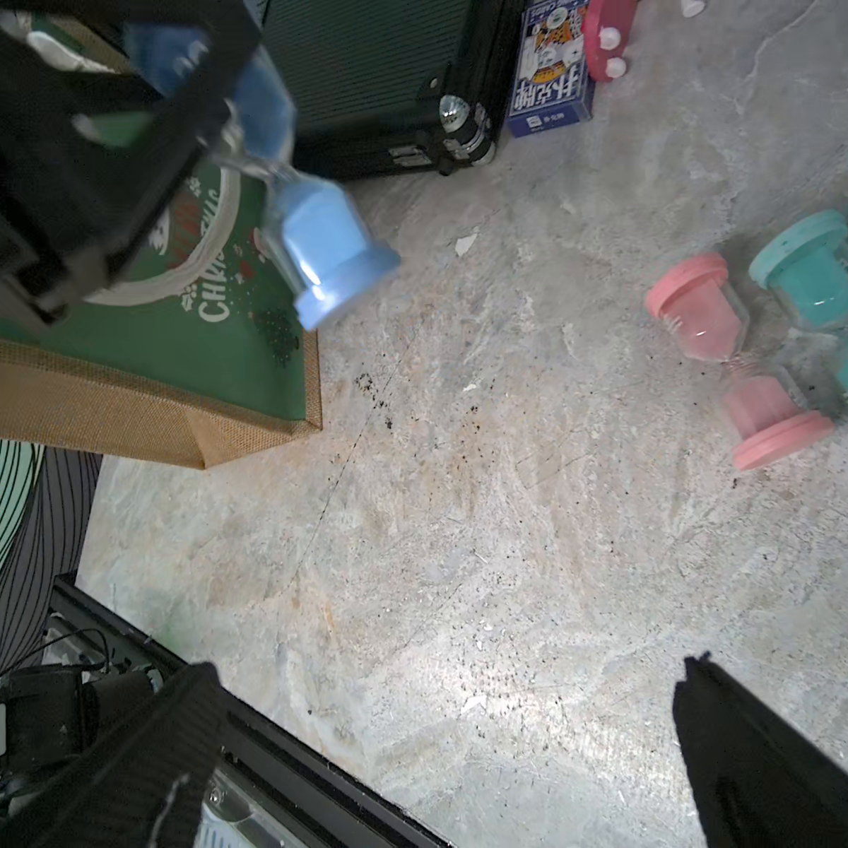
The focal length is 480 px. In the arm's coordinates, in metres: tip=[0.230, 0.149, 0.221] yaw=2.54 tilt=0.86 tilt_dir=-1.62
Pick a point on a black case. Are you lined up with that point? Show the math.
Black case: at (369, 63)
Going straight down, the gripper lands at: (636, 597)
Offset right in the image ≈ -0.160 m
Offset up in the image ≈ 0.387 m
Image right, in the arm's axes = (cos(yaw), sin(yaw)) = (cos(2.54), sin(2.54)) = (-0.824, 0.566)
Image up, in the arm's axes = (-sin(yaw), cos(yaw)) = (-0.566, -0.824)
Move = offset right × image right + offset up × image up = -0.160 × (-0.824, 0.566) + 0.387 × (-0.566, -0.824) = (-0.087, -0.409) m
New position = tip + move = (0.230, 0.149) + (-0.087, -0.409) = (0.143, -0.260) m
Length of the move = √((-0.087)² + (-0.409)²) = 0.418 m
Lined up (within 0.02 m)? 0.418 ≥ 0.02, so no
